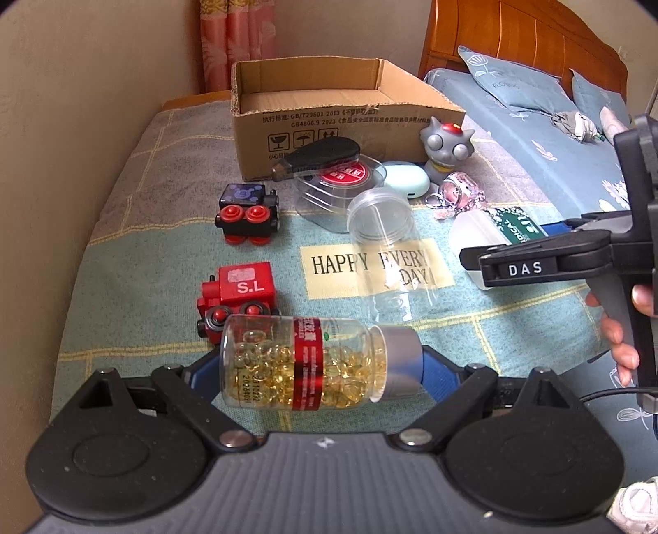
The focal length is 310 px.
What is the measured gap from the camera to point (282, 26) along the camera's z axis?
1041mm

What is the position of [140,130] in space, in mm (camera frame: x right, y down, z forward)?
(-290, -229, 380)

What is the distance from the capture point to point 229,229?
245 millimetres

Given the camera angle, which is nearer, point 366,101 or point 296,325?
point 296,325

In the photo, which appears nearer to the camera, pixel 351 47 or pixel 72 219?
pixel 72 219

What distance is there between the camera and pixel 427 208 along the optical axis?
0.966 feet

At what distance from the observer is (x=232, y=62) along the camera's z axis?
635 millimetres

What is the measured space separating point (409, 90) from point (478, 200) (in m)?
0.232

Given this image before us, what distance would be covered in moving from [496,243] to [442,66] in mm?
1373

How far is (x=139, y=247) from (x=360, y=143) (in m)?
0.240

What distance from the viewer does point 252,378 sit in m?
0.116

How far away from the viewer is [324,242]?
25.8cm

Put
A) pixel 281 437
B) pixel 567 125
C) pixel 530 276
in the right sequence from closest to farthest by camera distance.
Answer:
pixel 281 437 → pixel 530 276 → pixel 567 125

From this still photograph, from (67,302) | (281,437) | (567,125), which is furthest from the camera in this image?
(567,125)

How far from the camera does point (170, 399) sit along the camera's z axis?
7.2 cm

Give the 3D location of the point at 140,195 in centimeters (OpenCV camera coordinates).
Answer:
(-20.1, -8.7, 28.2)

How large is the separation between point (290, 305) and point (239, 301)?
0.044 metres

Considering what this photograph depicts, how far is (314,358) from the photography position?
12.2 centimetres

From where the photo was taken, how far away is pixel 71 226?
0.226m

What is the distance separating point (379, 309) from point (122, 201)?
0.288 metres

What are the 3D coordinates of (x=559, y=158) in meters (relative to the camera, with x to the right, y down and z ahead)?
(0.712, -0.356, 0.680)

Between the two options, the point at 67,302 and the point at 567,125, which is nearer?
the point at 67,302

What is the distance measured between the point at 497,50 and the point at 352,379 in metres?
1.678
